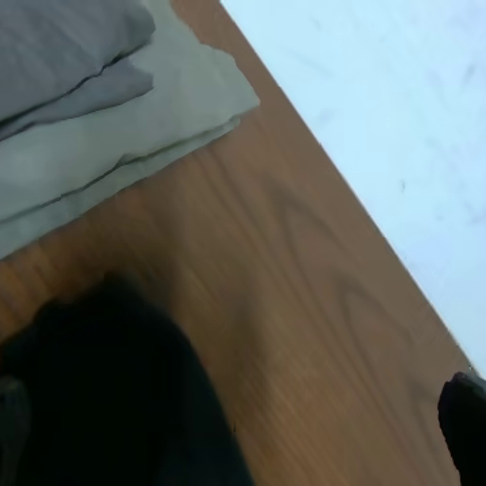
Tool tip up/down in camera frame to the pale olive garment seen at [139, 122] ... up
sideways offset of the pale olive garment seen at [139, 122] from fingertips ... left by 0.055 meters
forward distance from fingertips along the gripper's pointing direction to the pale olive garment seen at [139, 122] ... 0.184 meters
